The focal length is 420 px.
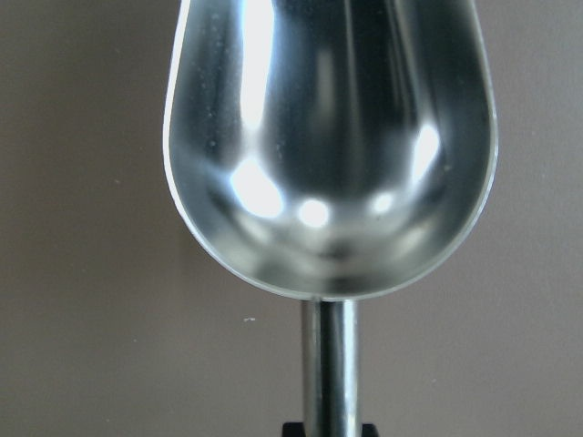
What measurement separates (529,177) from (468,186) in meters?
0.056

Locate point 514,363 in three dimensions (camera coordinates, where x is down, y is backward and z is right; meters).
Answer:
(0.069, -0.199, 0.105)

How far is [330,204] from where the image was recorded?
13.9cm

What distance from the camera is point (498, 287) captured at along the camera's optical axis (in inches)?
7.64

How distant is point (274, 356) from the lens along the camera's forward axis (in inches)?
7.85

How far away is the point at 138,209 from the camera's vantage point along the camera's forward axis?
7.52 inches

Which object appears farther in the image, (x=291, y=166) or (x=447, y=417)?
(x=447, y=417)

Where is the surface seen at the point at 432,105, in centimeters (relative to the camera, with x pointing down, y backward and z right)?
(-3.8, -14.4, 4.8)

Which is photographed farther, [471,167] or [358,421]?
[471,167]

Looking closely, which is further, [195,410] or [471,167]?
[195,410]

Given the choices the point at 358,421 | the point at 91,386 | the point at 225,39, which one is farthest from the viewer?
the point at 91,386

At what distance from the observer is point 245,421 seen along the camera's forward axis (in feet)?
0.670

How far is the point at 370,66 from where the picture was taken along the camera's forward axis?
0.451 ft

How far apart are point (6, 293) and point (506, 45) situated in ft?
0.825

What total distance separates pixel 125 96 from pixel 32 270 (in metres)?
0.092

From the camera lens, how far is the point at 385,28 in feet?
0.447

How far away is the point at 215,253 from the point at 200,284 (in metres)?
0.066

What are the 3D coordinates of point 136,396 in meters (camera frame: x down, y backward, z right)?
(0.087, -0.203, -0.075)

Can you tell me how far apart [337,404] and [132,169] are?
0.135 m

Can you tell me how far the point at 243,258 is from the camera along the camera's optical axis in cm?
13.4

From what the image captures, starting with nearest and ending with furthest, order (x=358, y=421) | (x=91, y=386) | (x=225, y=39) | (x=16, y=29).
(x=358, y=421) < (x=225, y=39) < (x=16, y=29) < (x=91, y=386)

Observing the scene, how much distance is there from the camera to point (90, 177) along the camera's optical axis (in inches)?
7.45

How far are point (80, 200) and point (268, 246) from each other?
0.344 feet
